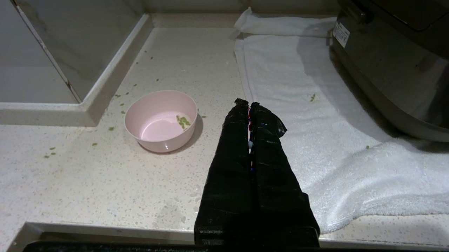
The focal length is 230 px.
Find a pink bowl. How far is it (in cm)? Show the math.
Position in the image: (153, 126)
Opposite edges: (139, 143), (187, 95)
Size in the image = √((187 - 139)² + (143 - 95)²) = 68 px
True size ≈ 11.6 cm
Depth = focal length × true size / size in the image = 230 × 11.6 / 68 = 39.2 cm
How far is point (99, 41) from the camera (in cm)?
44.6
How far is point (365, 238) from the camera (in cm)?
28.6
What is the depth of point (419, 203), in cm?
30.3
